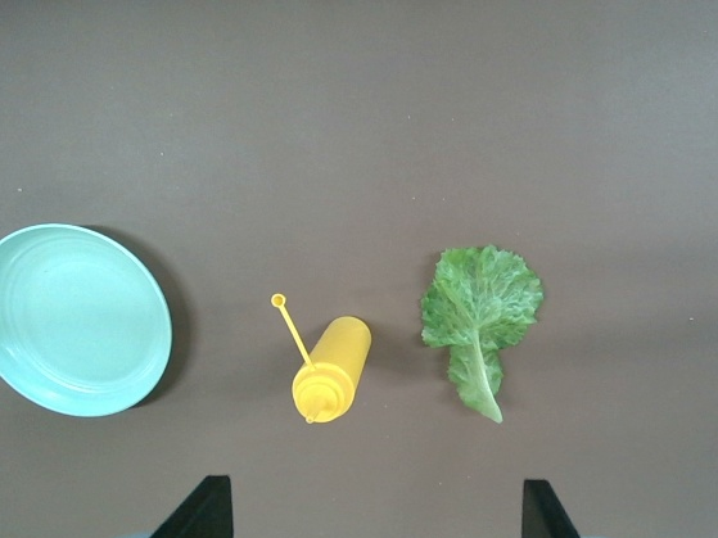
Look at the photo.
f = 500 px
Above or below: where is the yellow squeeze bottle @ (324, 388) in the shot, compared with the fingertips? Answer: Above
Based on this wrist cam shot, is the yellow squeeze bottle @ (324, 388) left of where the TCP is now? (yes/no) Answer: Yes
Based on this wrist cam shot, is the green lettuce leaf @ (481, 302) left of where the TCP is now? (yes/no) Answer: No
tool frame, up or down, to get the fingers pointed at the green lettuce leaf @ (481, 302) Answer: up
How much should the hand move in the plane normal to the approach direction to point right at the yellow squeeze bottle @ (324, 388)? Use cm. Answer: left by 5.3 and down by 2.0
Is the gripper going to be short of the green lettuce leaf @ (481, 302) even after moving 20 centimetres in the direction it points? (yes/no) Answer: Yes
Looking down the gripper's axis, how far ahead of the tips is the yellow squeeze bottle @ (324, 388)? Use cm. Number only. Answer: 19.8
